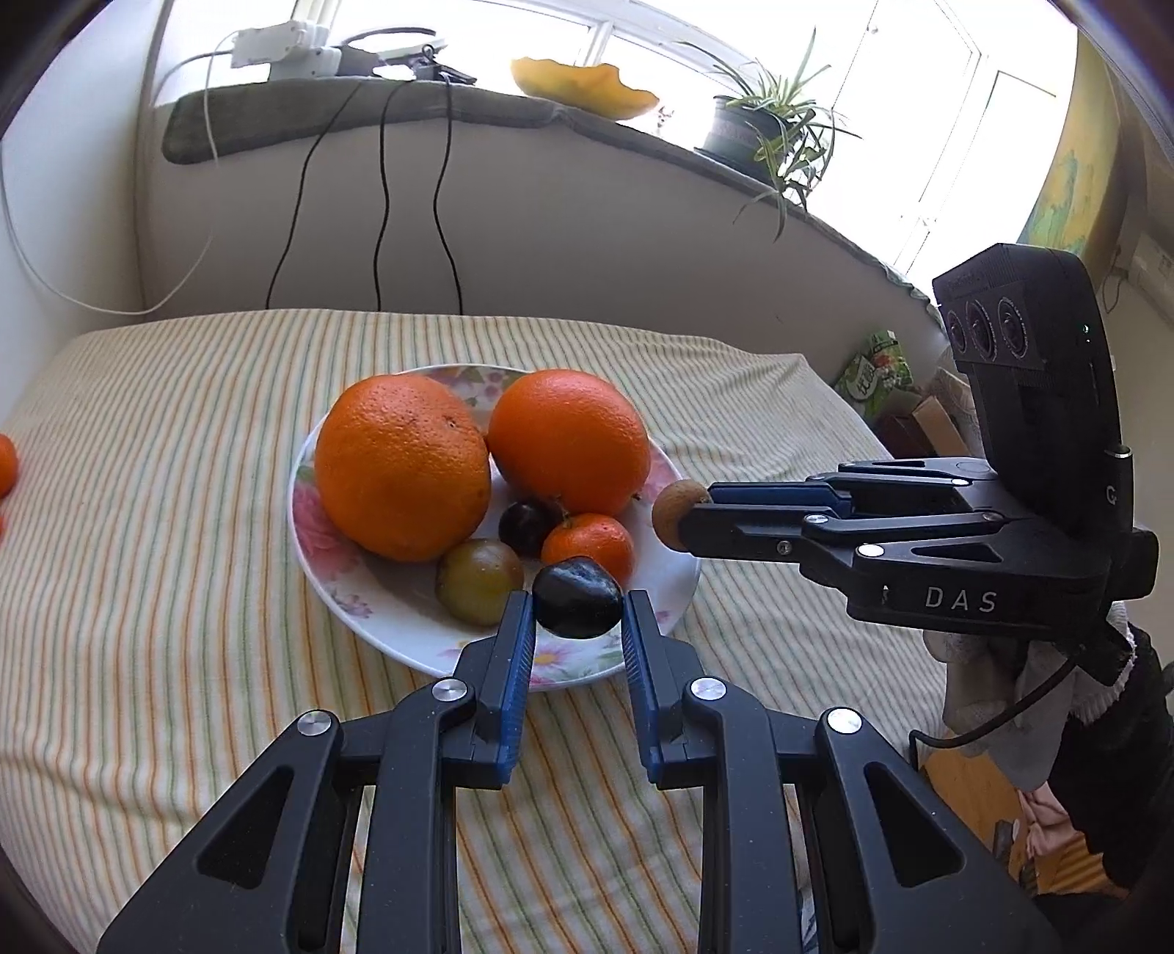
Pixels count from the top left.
Report the point-to-point distance between the dark plum at (577, 607) and the plate at (382, 601). Use mm. Format: JSON Answer: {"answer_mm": 73}
Wider than 40 mm? I mean the dark plum. Format: JSON Answer: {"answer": false}
Which sits in front relative to the camera, the plate or the dark plum? Format: JSON Answer: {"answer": "dark plum"}
